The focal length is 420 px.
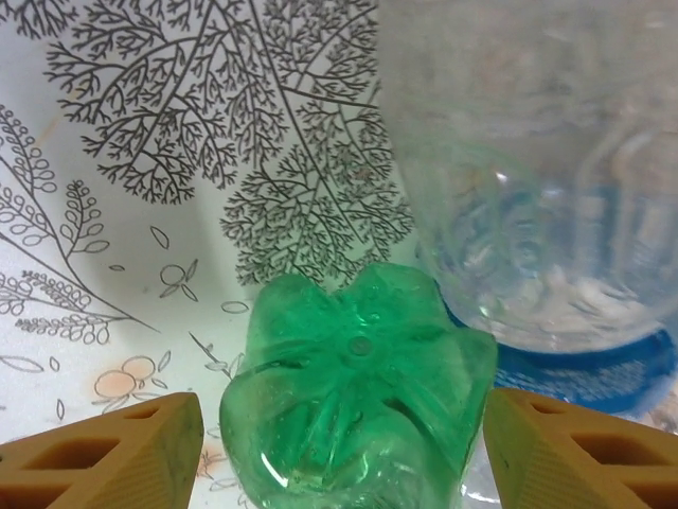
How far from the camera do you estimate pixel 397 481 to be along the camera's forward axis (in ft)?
0.25

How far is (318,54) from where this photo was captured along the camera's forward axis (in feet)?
0.29

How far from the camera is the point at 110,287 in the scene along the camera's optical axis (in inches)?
3.79

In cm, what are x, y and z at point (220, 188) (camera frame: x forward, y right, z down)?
(9.5, -2.6, -1.5)

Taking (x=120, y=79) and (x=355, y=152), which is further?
(x=355, y=152)

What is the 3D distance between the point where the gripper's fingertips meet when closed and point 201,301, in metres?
0.05

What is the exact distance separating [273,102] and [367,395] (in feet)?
0.21

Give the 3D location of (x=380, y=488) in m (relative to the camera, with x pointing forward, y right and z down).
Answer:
(0.077, 0.009, 0.043)

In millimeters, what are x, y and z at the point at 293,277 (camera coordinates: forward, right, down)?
(114, -11, 6)

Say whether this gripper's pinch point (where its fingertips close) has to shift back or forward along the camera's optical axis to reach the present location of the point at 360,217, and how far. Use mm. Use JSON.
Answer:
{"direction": "forward", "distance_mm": 24}

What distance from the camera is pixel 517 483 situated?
0.255 feet

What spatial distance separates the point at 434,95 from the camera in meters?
0.11

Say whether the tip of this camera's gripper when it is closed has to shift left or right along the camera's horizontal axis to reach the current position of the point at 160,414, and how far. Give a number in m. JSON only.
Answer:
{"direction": "left", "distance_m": 0.035}

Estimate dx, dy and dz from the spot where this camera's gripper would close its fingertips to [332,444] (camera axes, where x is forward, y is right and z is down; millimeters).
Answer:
(-15, -2, 1)

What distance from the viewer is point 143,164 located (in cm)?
8.6

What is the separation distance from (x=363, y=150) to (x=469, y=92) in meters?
0.03

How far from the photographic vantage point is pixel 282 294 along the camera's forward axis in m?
0.11

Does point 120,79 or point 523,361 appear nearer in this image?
point 120,79

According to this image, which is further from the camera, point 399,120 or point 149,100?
point 399,120

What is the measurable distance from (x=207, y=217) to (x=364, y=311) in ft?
0.14

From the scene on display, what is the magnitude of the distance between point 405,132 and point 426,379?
6.2 cm

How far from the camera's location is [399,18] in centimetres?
9.3

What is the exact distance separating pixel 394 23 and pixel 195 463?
0.11 meters

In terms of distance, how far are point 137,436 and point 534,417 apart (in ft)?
0.23

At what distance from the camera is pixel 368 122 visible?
10.3 centimetres
